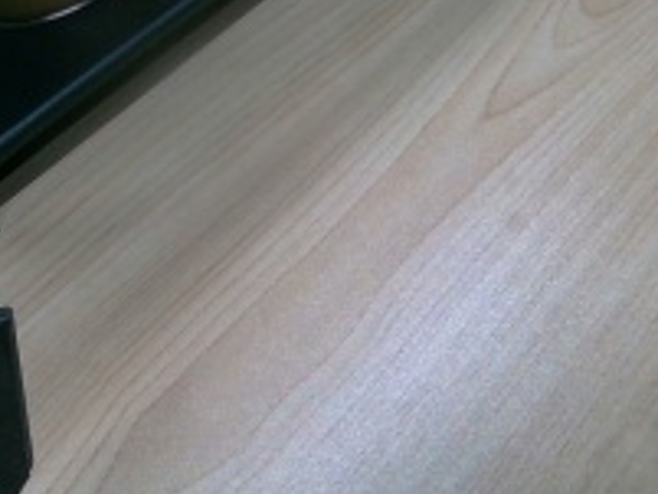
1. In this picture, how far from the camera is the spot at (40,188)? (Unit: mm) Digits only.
124
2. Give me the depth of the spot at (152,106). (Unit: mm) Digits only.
136
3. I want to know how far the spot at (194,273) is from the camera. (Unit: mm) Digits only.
101
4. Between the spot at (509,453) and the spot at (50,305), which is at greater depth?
spot at (50,305)
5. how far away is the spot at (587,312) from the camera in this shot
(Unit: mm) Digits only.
82
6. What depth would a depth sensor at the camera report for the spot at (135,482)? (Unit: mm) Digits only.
79
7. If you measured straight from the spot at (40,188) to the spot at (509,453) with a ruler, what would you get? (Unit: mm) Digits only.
92
